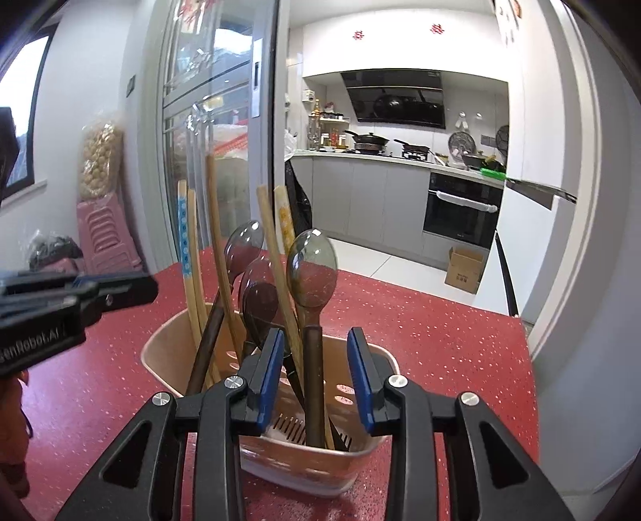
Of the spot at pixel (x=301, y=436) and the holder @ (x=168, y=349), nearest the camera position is the holder @ (x=168, y=349).
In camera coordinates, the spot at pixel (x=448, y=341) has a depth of 323 mm.
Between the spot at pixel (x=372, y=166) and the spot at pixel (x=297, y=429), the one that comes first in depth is the spot at pixel (x=297, y=429).
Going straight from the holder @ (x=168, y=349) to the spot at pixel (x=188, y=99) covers 886 mm.
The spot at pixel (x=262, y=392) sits 76 mm from the camera.
